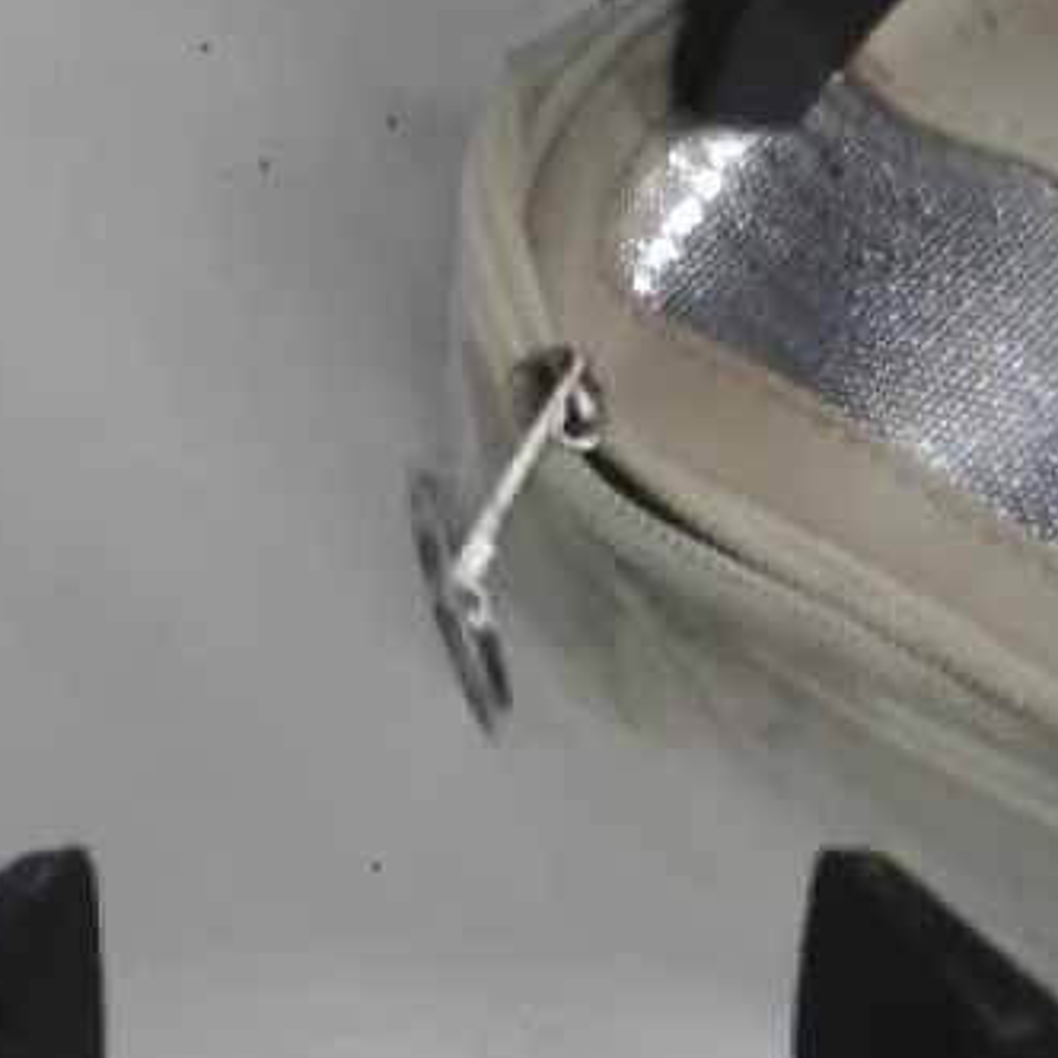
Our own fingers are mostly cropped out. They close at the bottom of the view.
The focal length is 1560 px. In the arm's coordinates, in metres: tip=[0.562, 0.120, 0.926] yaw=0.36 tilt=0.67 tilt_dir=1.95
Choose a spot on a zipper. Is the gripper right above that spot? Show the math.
Zipper: at (887, 658)
Where the gripper would land: (441, 1017)
Offset right in the image ≈ 0.044 m
Offset up in the image ≈ 0.034 m
Image right, in the arm's axes = (cos(yaw), sin(yaw)) = (cos(0.36), sin(0.36)) = (0.936, 0.352)
Image up, in the arm's axes = (-sin(yaw), cos(yaw)) = (-0.352, 0.936)
Move = offset right × image right + offset up × image up = 0.044 × (0.936, 0.352) + 0.034 × (-0.352, 0.936) = (0.029, 0.047) m
Goal = tip + move = (0.562, 0.120) + (0.029, 0.047) = (0.591, 0.167) m
Distance to move = √(0.029² + 0.047²) = 0.055 m
Lined up (within 0.02 m)? 0.055 ≥ 0.02, so no
